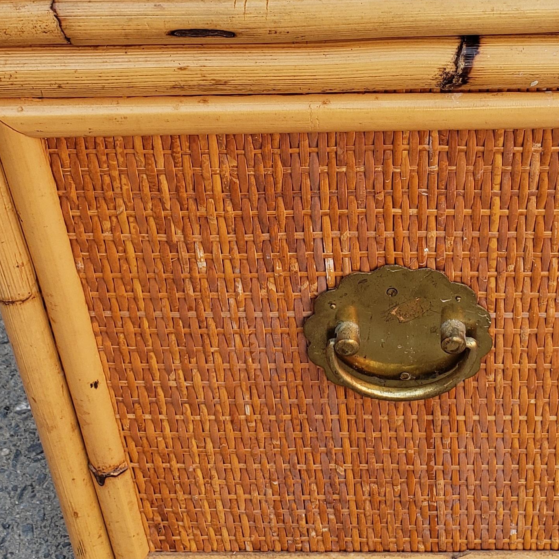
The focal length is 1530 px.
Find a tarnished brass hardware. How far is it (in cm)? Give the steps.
Position in the image: (397, 333)
Opposite edges: (304, 333), (488, 333)
Span in pixels = 488 − 304 = 184 px
Actual span ≈ 10.7 cm
Depth = focal length × actual span ÷ span in pixels = 1530 × 10.7 ÷ 184 = 89.0 cm
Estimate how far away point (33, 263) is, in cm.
86.3
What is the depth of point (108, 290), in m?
0.89
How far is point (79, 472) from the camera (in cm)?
93.4
